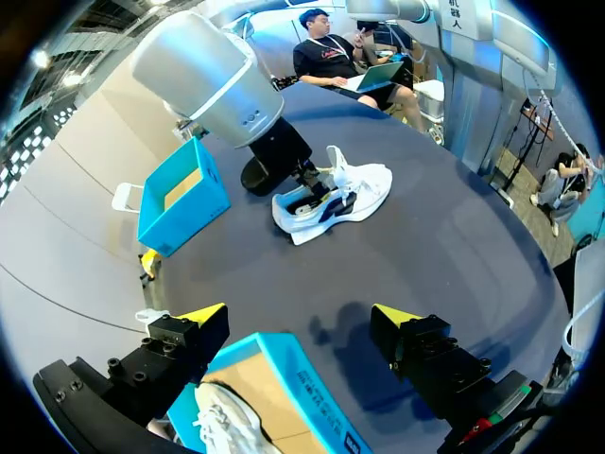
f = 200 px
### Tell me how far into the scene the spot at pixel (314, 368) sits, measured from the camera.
About 32 cm.

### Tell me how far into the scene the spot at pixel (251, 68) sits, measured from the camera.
About 16 cm.

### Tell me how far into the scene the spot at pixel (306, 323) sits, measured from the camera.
About 37 cm.

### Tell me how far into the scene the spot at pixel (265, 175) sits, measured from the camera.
About 28 cm.

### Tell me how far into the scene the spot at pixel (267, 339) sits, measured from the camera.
About 26 cm.

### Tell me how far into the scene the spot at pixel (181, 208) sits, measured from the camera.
About 49 cm.

